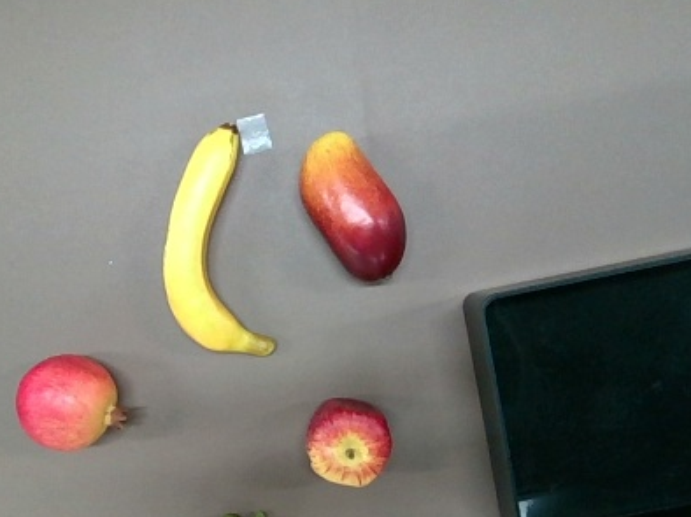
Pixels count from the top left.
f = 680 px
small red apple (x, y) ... (x=348, y=440)
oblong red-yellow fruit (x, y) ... (x=355, y=205)
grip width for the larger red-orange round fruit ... 7.9 cm
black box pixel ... (x=495, y=407)
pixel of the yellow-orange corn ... Not visible
